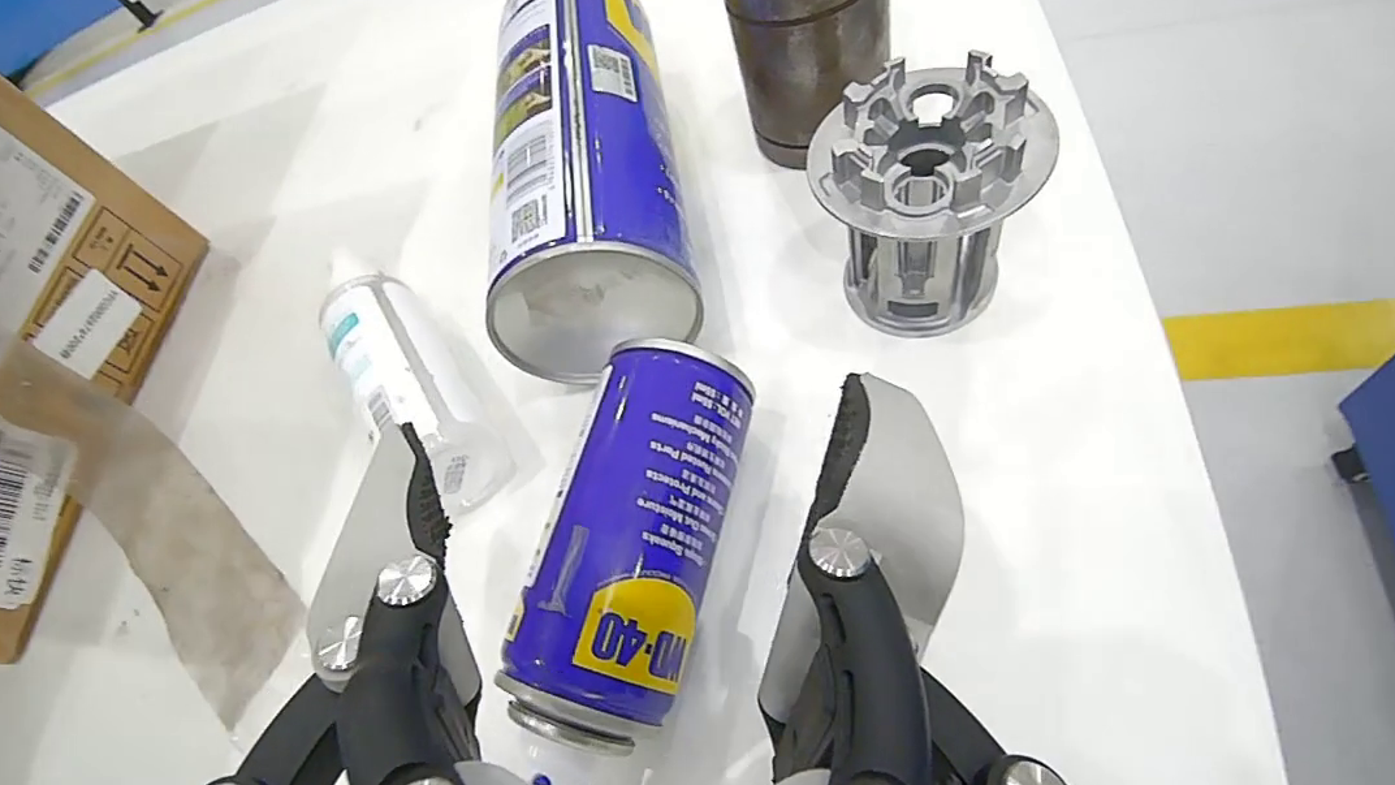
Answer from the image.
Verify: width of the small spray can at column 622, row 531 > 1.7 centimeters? Yes
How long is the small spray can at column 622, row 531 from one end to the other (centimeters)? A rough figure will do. 10
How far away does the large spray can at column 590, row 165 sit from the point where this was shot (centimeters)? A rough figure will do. 18
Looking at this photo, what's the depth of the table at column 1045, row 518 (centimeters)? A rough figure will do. 16
